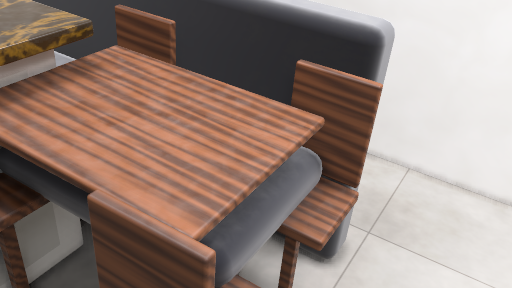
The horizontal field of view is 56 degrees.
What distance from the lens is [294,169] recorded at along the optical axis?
1403 mm

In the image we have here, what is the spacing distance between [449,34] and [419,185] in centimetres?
73.8

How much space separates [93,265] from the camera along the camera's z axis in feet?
5.899

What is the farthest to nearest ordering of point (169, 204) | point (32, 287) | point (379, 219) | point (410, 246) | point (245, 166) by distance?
point (379, 219), point (410, 246), point (32, 287), point (245, 166), point (169, 204)

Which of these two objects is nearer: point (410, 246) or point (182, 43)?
point (182, 43)

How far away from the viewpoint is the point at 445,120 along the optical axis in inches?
90.75

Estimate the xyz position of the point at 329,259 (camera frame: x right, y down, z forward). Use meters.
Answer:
(0.292, 0.459, 1.919)

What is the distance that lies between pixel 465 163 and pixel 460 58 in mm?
524

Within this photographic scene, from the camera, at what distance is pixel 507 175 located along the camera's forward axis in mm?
2259

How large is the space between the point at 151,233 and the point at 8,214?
2.360 feet

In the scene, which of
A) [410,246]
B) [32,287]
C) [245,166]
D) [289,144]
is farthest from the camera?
[410,246]

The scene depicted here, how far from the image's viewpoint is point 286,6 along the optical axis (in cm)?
153.2

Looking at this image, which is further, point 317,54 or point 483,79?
point 483,79

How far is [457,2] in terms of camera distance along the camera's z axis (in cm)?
205.8

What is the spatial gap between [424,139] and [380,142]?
23.0cm

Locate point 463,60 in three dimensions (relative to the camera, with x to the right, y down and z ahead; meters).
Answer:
(0.922, -0.371, 2.145)

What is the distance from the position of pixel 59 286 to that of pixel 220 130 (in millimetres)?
933

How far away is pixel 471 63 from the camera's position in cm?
213.3

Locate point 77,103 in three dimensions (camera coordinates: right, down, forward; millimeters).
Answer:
(-479, -109, 1297)

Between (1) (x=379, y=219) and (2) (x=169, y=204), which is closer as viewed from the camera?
(2) (x=169, y=204)

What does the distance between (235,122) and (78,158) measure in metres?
0.404

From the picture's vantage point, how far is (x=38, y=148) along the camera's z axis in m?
1.107

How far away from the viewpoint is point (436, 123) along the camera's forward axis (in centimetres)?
233.5
